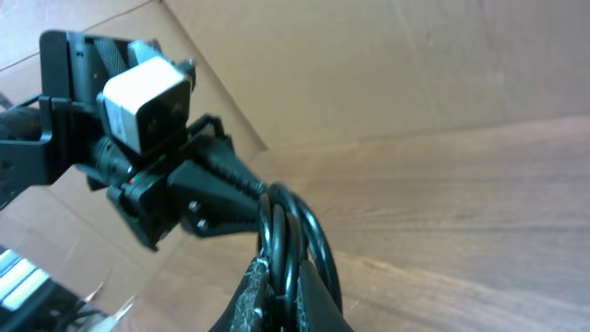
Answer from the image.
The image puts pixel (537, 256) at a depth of forty-one centimetres.
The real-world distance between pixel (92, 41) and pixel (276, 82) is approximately seventy-four centimetres.
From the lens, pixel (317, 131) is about ninety-eight centimetres away.
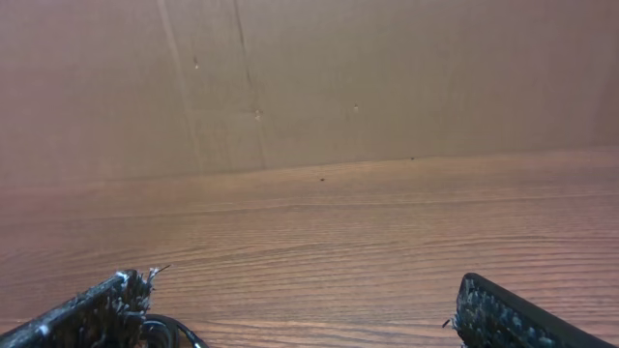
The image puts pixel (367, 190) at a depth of fifty-two centimetres.
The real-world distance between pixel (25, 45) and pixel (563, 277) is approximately ninety-four centimetres.
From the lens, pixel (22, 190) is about seventy-three centimetres away.
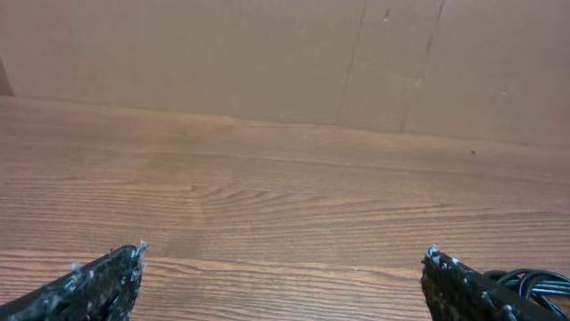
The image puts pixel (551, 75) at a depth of sixty centimetres.
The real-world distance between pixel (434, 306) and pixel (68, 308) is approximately ten centimetres.
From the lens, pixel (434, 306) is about nine centimetres away.
